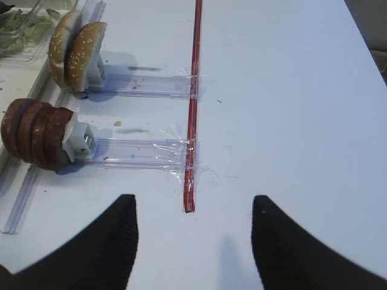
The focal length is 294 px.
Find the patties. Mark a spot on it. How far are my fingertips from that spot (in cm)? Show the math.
Where the fingertips would meet: pixel (194, 196), depth ≈ 12.2 cm
Patties: pixel (35, 133), depth ≈ 27.8 cm
Forward = object depth - fingertip depth = 27.8 - 12.2 = 15.6 cm
Right of the fingertips ≈ -14.9 cm
Down from the fingertips ≈ -2.8 cm
Straight-line distance = sqrt(forward^2 + right^2 + down^2) = sqrt(15.6^2 + (-14.9)^2 + (-2.8)^2) = 21.8 cm
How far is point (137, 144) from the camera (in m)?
0.344
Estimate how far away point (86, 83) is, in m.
0.377
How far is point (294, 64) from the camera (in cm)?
43.6
